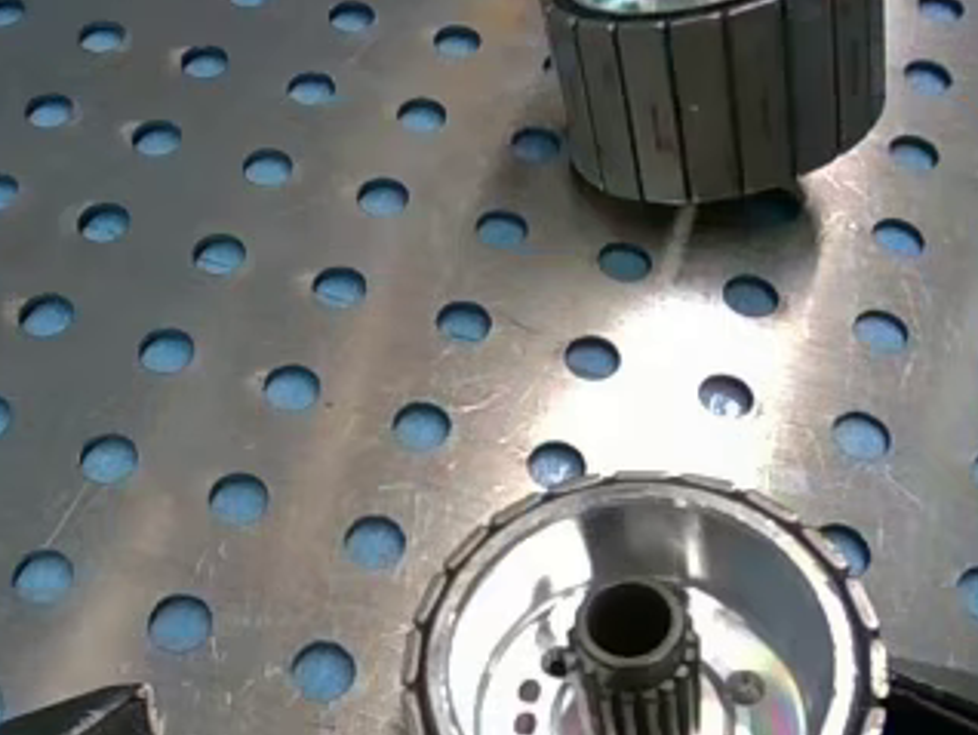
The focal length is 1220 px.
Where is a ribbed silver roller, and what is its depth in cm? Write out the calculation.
Position in the image: (718, 23)
Edge pixels: (558, 75), (882, 15)
Size in pixels = √((882 − 558)² + (75 − 15)²) = 330 px
True size ≈ 3.5 cm
Distance from the camera = focal length × true size ÷ size in pixels = 1220 × 3.5 ÷ 330 = 12.9 cm
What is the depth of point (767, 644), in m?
0.093
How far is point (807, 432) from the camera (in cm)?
12.9
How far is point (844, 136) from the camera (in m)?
0.134
